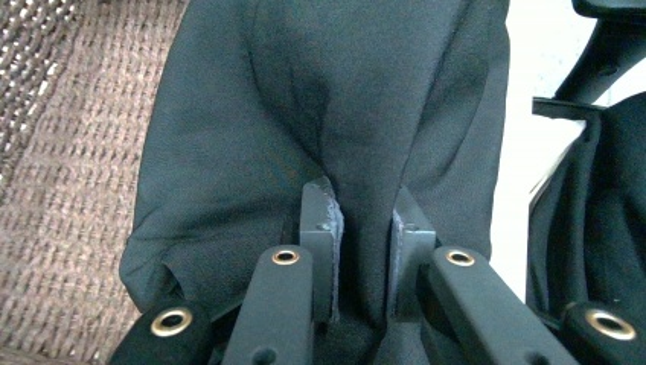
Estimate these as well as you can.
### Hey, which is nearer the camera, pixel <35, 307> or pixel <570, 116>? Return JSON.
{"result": "pixel <35, 307>"}

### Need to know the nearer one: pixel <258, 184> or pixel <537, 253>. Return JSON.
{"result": "pixel <258, 184>"}

